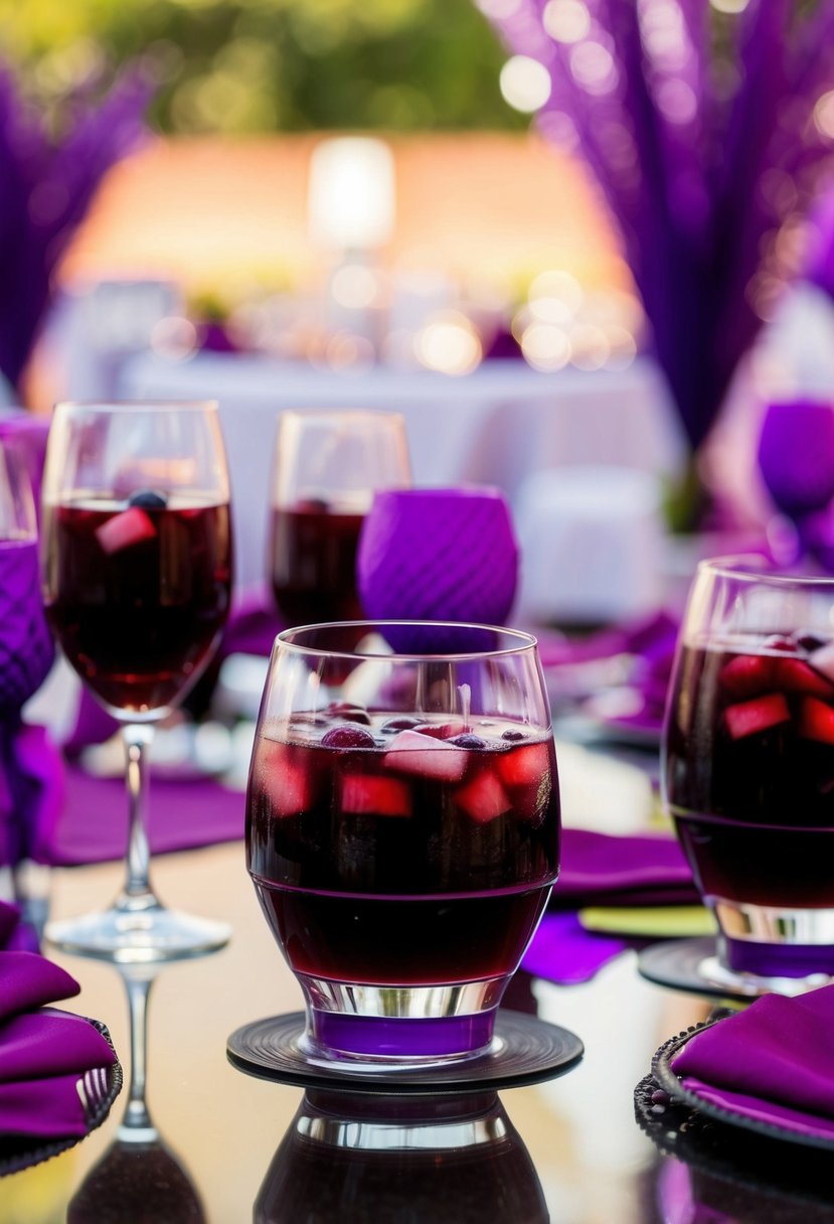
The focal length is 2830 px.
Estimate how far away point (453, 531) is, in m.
1.050
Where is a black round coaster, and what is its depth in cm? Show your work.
Position in the image: (478, 1074)
Endpoints: (228, 1059), (580, 1057)
Span in the image = √((580 − 228)² + (1059 − 1057)²) = 352 px
Physical span ≈ 10.1 cm
Distance from the camera = focal length × physical span / span in the image = 2830 × 10.1 / 352 = 81.2 cm
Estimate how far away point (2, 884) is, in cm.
101.8
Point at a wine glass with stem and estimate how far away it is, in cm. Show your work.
Position in the image: (138, 612)
Endpoints: (138, 407), (138, 959)
Span in the image = 959 − 407 = 552 px
Physical span ≈ 19.9 cm
Distance from the camera = focal length × physical span / span in the image = 2830 × 19.9 / 552 = 102.0 cm
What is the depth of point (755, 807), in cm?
90.4
